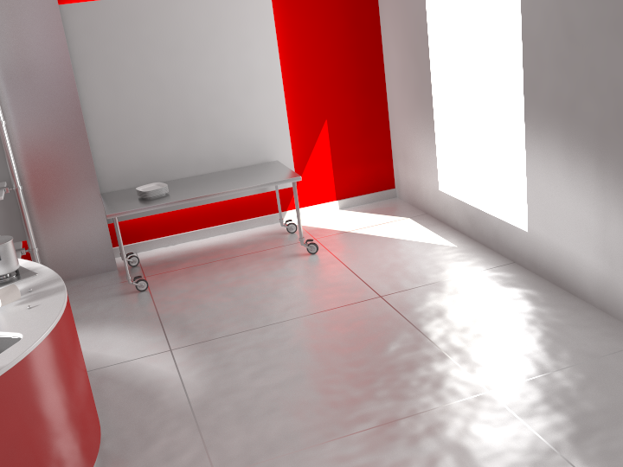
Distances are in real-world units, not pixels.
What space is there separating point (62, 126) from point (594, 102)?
407cm

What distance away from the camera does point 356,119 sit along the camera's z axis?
740 centimetres

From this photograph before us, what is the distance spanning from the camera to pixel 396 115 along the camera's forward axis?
731cm

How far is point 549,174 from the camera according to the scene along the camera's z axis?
199 inches

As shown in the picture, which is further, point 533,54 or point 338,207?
point 338,207

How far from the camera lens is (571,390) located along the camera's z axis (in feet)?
13.1

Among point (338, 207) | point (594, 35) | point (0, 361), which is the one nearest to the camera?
point (0, 361)

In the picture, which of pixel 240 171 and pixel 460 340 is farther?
pixel 240 171

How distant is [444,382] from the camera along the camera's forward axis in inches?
167

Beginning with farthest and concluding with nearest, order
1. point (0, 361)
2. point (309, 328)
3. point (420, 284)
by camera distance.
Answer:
point (420, 284), point (309, 328), point (0, 361)

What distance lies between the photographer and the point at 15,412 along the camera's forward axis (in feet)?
10.4

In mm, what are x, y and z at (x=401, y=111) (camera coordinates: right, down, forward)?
(849, -1139, 7170)

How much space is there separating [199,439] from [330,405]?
72cm

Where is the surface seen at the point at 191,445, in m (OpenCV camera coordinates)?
(-0.62, 1.10, 3.98)

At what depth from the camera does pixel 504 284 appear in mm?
5378

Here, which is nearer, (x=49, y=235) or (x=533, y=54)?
(x=533, y=54)

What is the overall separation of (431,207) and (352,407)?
10.6 ft

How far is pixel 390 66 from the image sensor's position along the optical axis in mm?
7194

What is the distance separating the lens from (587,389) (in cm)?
398

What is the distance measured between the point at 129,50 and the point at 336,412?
3.67 m

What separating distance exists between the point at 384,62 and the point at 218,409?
13.7 feet

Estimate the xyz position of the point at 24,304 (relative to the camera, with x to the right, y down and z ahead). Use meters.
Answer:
(-1.37, 0.34, 3.74)

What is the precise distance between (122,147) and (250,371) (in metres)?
2.70
